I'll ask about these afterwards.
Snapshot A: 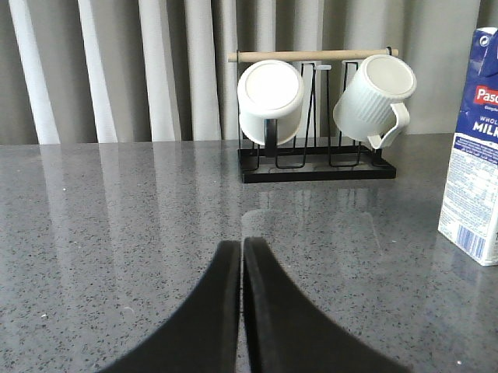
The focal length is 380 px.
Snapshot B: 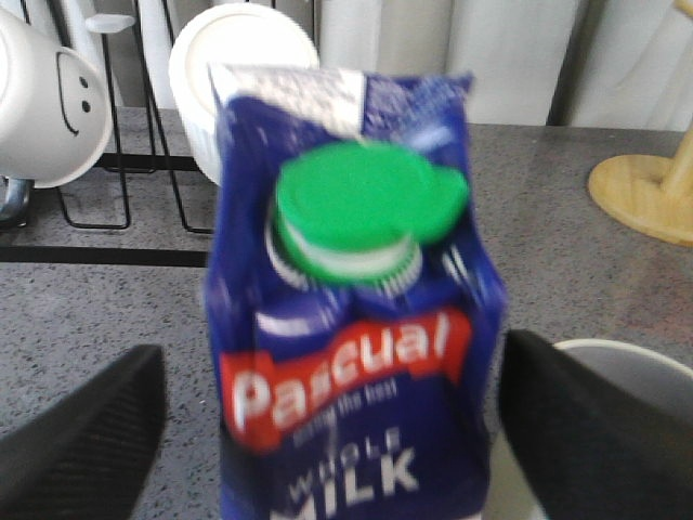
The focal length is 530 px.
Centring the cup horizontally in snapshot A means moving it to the left.
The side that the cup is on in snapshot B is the left.
